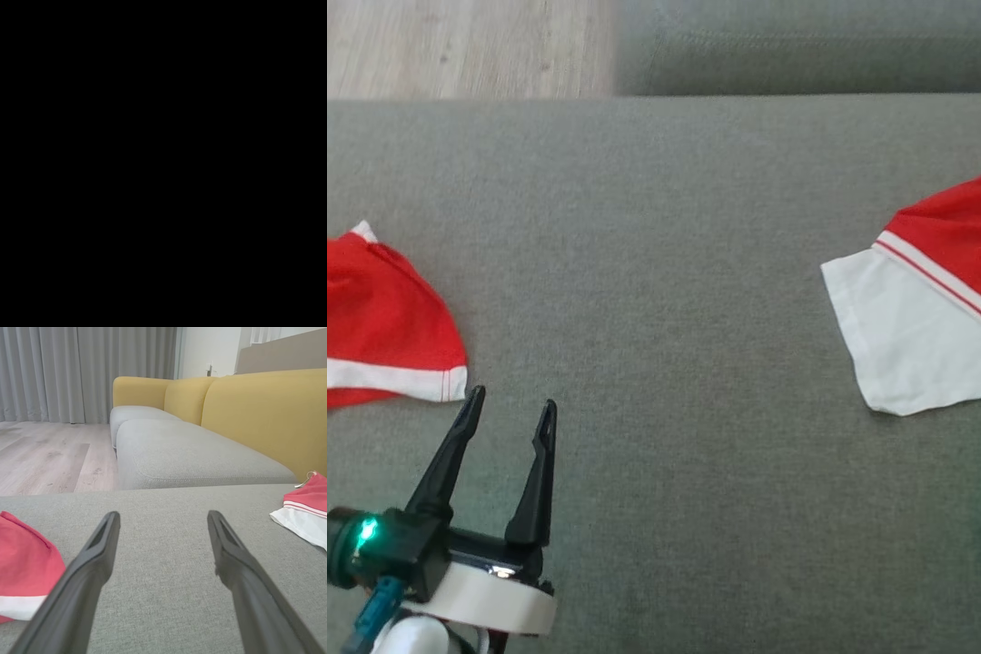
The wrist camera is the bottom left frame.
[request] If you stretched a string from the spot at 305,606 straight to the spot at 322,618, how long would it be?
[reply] About 16 mm
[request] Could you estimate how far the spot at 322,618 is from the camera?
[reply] About 192 mm
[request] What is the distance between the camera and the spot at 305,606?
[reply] About 201 mm
